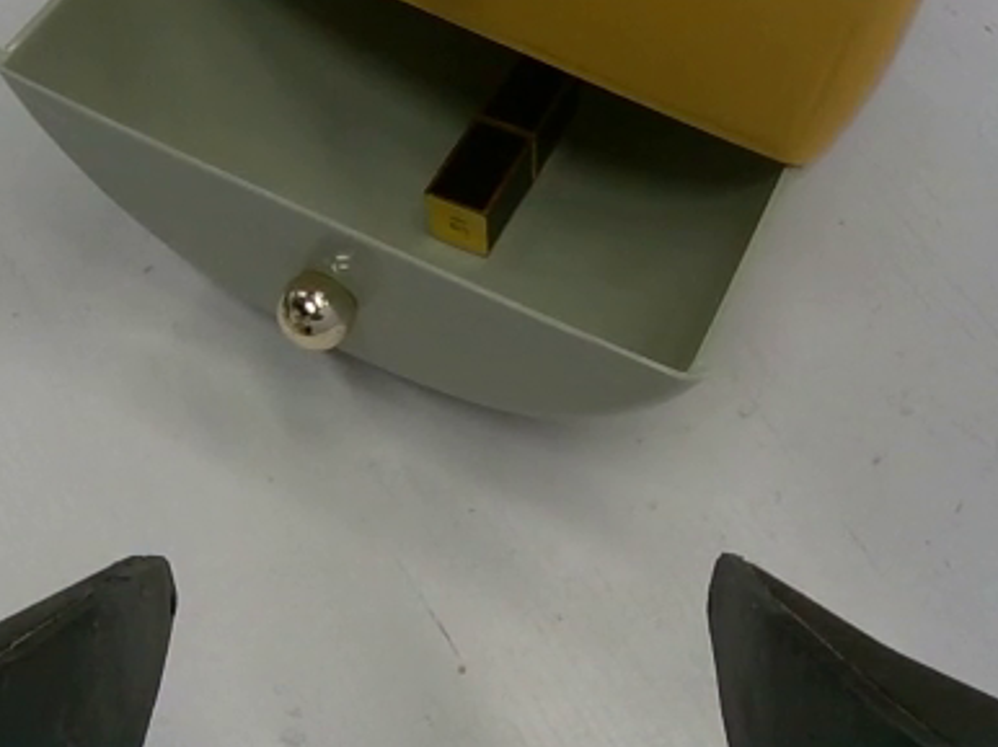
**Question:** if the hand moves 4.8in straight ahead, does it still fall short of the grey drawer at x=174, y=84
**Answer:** Yes.

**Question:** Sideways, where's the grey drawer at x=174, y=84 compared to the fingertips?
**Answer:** 3.7in to the left.

